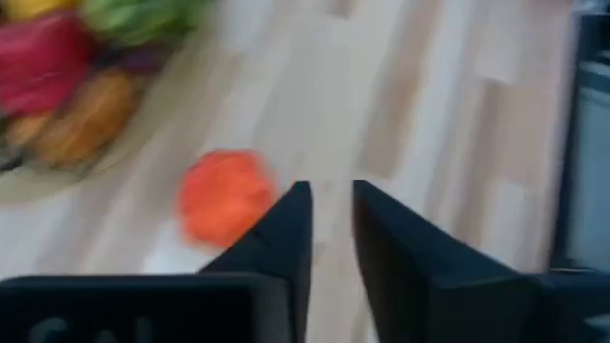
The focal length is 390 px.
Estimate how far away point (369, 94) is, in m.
0.381
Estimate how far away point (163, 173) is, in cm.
34.7
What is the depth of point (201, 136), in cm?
36.1
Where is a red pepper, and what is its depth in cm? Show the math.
Location: (25, 56)
Opposite edges: (18, 23), (40, 111)
Apparent span = √((40 − 18)² + (111 − 23)²) = 91 px
Real span ≈ 6.8 cm
Depth = focal length × real span / apparent span = 390 × 6.8 / 91 = 29.1 cm
